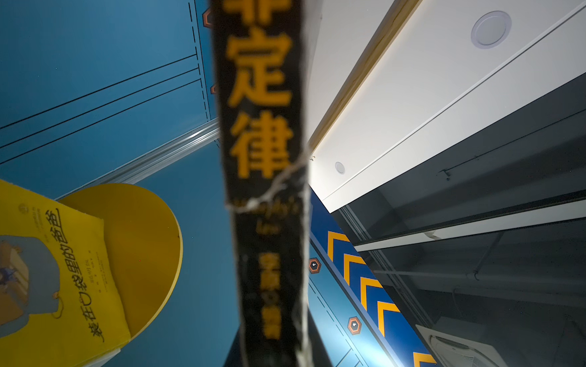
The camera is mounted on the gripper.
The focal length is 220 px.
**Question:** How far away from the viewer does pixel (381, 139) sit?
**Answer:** roughly 1.84 m

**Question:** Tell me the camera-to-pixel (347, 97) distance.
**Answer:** roughly 1.85 m

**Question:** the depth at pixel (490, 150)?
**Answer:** roughly 2.16 m

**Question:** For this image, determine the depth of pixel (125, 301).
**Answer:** roughly 0.25 m

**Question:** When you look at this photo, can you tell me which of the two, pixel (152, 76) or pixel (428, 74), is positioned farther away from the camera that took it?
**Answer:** pixel (428, 74)

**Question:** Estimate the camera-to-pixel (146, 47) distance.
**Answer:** roughly 0.41 m

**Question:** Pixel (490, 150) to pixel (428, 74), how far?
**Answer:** roughly 1.32 m

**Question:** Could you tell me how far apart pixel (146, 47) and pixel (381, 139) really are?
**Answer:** roughly 1.74 m

